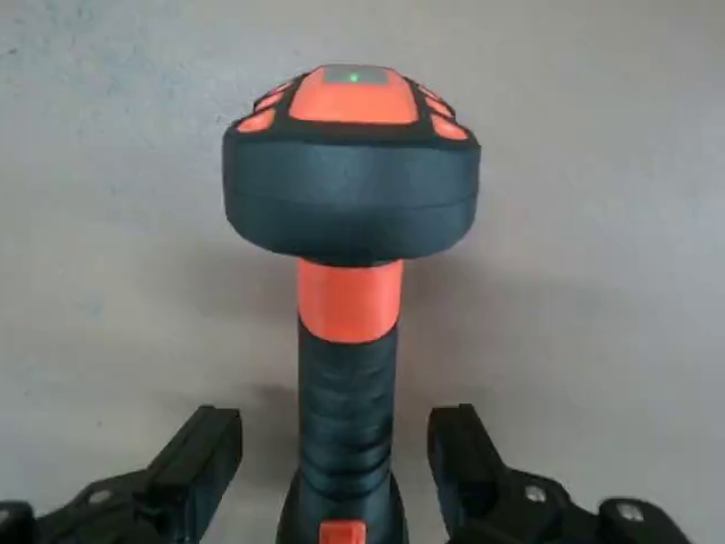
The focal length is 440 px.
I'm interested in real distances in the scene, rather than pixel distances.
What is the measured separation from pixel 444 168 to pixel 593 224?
12.4 centimetres

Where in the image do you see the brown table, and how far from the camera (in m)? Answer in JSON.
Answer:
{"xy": [612, 204], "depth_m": 0.190}

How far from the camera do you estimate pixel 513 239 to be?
7.54 inches

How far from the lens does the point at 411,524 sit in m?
0.213

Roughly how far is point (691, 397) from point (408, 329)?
0.140 meters

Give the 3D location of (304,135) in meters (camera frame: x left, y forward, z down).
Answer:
(0.014, 0.096, -0.031)

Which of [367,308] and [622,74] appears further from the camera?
[622,74]

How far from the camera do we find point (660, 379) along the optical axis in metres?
0.204

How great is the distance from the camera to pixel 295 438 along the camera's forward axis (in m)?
0.205

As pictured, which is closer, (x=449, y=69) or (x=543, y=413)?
(x=449, y=69)

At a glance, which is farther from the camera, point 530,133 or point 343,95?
point 530,133

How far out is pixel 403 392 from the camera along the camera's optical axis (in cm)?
20.2

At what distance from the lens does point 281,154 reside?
0.096 m

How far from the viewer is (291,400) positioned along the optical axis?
0.202 m

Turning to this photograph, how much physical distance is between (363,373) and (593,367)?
13.2 cm

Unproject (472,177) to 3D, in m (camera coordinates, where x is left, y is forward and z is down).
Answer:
(-0.026, 0.107, -0.024)

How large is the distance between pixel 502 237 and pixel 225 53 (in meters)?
0.139

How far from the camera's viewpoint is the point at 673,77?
183 mm
